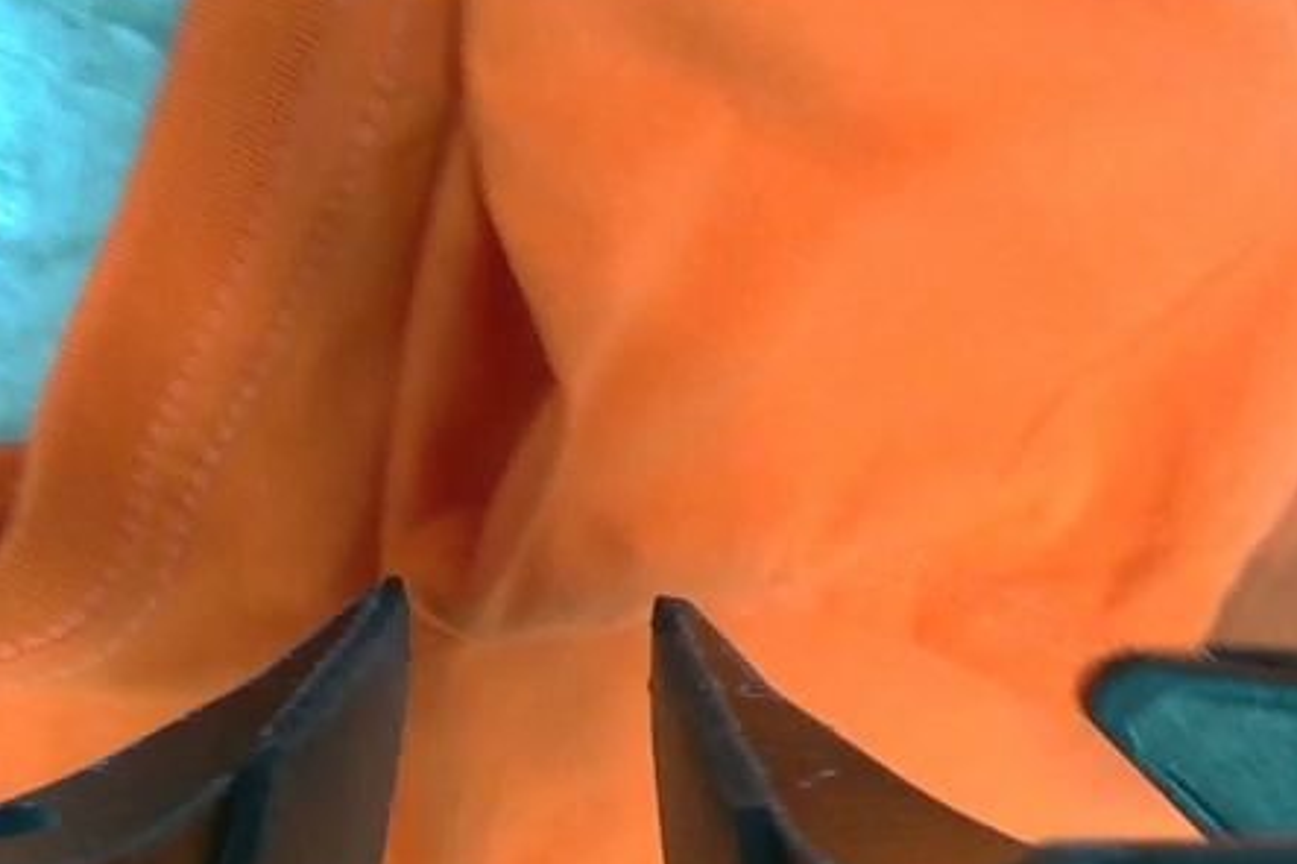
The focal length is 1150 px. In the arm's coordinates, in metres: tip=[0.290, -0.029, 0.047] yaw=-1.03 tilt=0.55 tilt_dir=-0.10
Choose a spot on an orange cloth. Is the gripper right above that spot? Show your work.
Orange cloth: pixel (859, 212)
Where the gripper would land: (477, 533)
Offset right in the image ≈ 0.056 m
Offset up in the image ≈ 0.045 m
Image right, in the arm's axes = (cos(yaw), sin(yaw)) = (cos(-1.03), sin(-1.03)) = (0.515, -0.857)
Image up, in the arm's axes = (-sin(yaw), cos(yaw)) = (0.857, 0.515)
Move = offset right · image right + offset up · image up = 0.056 · (0.515, -0.857) + 0.045 · (0.857, 0.515) = (0.067, -0.025) m
New position = tip + move = (0.290, -0.029) + (0.067, -0.025) = (0.357, -0.054) m
Length of the move = √(0.067² + (-0.025)²) = 0.072 m
Lined up (within 0.02 m)? 0.072 ≥ 0.02, so no
